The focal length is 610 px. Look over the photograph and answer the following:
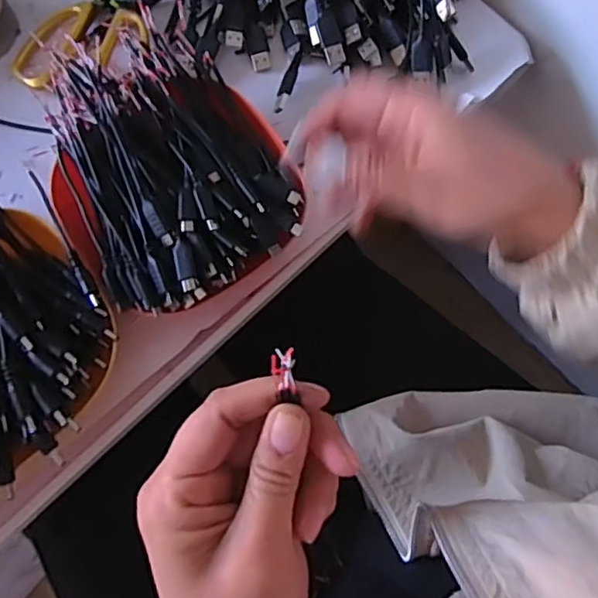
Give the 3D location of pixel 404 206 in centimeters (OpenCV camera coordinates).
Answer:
(5.1, -4.6, 28.7)

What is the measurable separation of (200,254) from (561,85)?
31.6 centimetres

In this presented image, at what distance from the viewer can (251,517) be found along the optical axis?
0.824ft

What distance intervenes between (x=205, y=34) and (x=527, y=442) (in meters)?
0.34

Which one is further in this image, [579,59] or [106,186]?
[579,59]

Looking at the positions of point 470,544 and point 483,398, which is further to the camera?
point 483,398

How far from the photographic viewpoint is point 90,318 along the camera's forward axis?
34.7 cm

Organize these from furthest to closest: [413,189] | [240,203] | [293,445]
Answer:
[240,203] > [413,189] > [293,445]

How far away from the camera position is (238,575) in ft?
0.80

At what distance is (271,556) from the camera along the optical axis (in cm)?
24.7

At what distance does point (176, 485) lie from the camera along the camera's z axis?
25.1 cm

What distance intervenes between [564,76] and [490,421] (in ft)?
0.87

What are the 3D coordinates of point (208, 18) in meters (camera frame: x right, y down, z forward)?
(-0.066, -0.206, 0.416)

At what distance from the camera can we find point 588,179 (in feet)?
0.89

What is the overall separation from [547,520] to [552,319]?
9.7cm

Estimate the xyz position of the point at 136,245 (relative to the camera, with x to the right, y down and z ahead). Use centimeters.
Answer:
(-9.2, -3.3, 35.0)

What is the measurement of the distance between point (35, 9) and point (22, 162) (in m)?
0.13

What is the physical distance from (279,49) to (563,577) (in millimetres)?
357

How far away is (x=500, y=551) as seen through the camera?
0.25 meters

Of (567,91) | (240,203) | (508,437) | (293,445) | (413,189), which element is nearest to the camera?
(293,445)

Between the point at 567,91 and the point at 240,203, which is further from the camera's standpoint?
the point at 567,91

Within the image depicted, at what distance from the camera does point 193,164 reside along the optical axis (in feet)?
1.17

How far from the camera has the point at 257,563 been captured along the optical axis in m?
0.24
